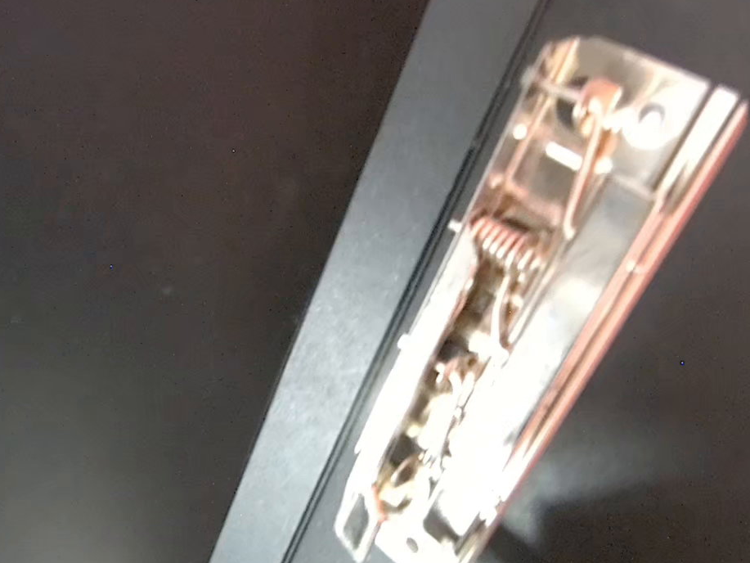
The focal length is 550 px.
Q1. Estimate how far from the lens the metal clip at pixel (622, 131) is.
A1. 8.6 cm.

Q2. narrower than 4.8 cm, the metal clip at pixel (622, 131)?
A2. Yes.

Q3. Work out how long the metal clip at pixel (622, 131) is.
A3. 10.3 cm.

